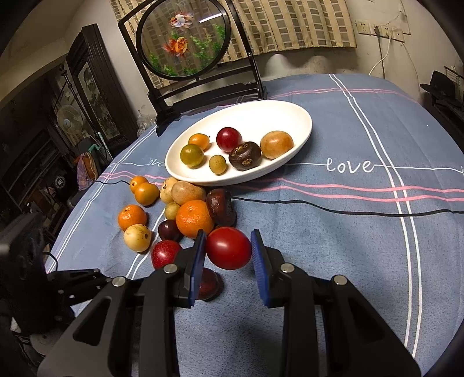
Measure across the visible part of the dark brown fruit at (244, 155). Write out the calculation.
True size ≈ 4.5 cm
Opposite edges: (229, 161), (260, 151)
Size in pixels = √((260 − 229)² + (161 − 151)²) = 33 px
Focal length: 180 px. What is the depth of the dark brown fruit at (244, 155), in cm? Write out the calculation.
Distance = focal length × true size / size in pixels = 180 × 4.5 / 33 = 24.5 cm
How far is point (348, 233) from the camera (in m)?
0.135
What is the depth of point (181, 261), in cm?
8.5
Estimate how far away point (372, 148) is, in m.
0.187
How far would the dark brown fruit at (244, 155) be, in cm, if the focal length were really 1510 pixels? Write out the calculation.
Distance = focal length × true size / size in pixels = 1510 × 4.5 / 33 = 205.9 cm
